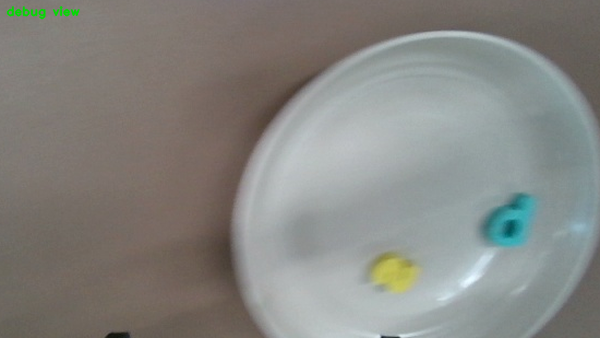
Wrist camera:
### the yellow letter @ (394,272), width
2.8 cm.

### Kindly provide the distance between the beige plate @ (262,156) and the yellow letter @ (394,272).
10.8 cm.

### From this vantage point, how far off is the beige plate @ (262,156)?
20.1 cm.

